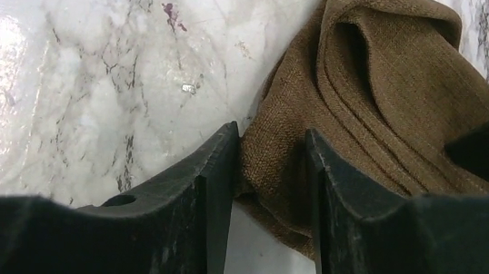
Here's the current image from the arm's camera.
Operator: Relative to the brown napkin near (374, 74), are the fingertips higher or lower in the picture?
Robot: lower
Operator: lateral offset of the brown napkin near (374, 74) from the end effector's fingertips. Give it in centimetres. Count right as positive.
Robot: 5.2
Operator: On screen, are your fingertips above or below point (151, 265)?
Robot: above
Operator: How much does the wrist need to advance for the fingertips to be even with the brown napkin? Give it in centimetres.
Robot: 4.3
